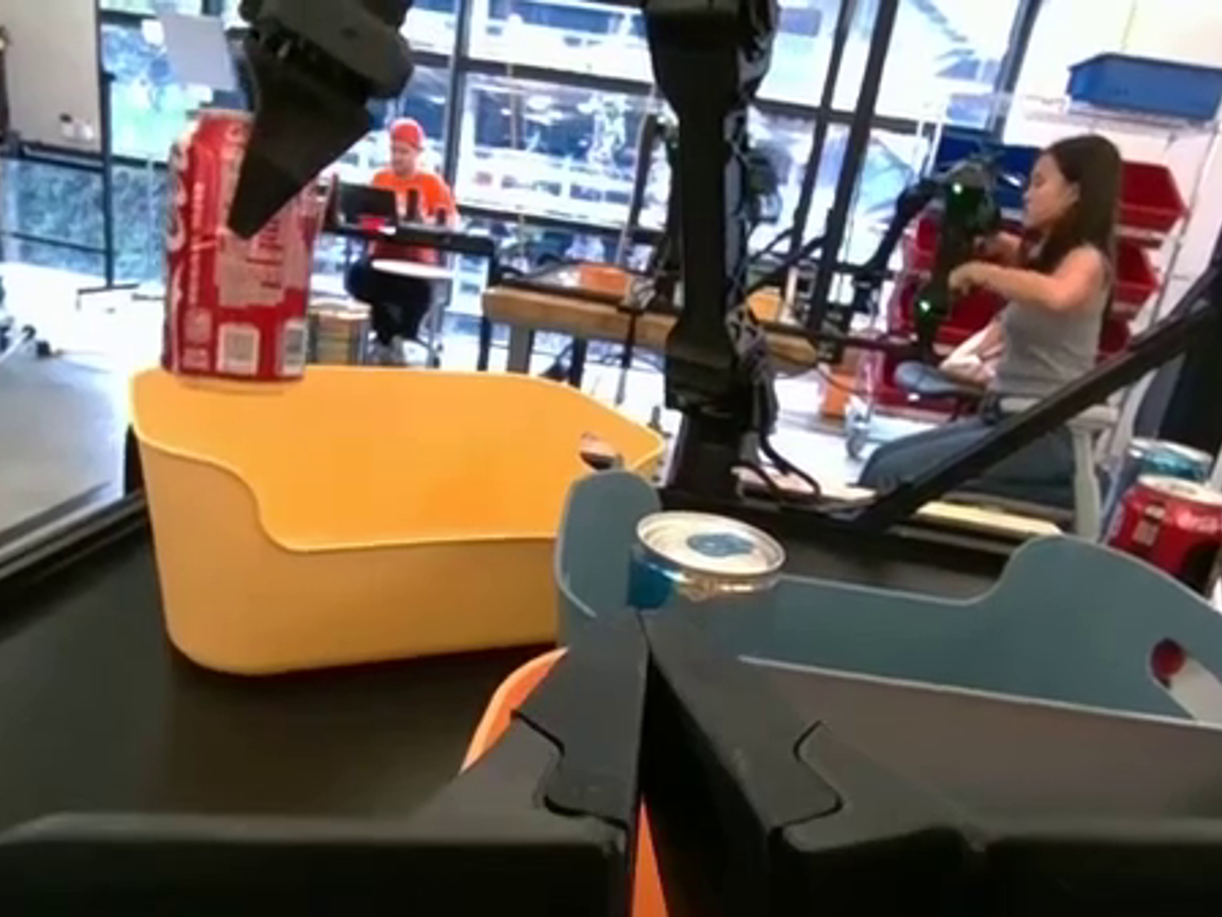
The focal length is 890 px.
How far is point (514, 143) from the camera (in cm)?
418.1
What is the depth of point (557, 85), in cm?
408.0
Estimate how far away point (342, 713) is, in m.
0.42
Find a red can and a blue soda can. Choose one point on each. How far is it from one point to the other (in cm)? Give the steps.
Red can: pixel (235, 277), depth ≈ 40.7 cm
Blue soda can: pixel (707, 558), depth ≈ 30.4 cm
Gap across the image ≈ 23.5 cm
Depth gap = 40.7 - 30.4 = 10.3 cm
Total distance = √(gap across the image² + depth gap²) = √(23.5² + 10.3²) = 25.7 cm
